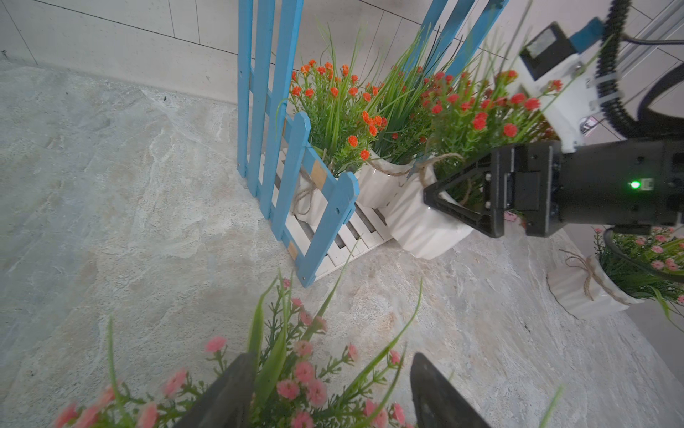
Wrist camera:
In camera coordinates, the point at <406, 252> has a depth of 377 mm.
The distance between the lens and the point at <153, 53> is 395 mm.
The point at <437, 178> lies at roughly 260 mm from the camera.
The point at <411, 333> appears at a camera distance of 305 mm.
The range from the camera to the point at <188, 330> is 237 mm.
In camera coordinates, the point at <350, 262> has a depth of 335 mm.
